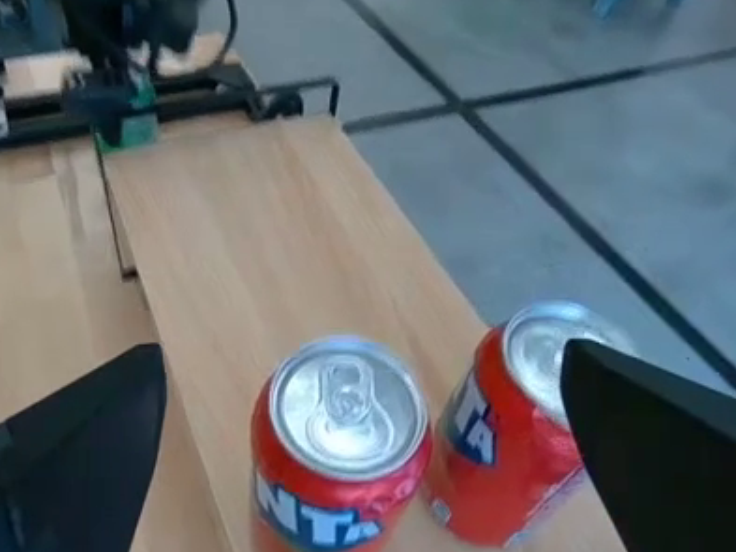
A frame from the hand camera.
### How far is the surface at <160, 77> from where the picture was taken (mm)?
Maybe 748 mm.

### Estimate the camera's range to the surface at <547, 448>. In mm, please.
Looks like 230 mm.

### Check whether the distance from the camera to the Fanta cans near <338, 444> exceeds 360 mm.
no

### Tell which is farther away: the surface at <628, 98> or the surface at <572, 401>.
The surface at <628, 98>, it's more distant.

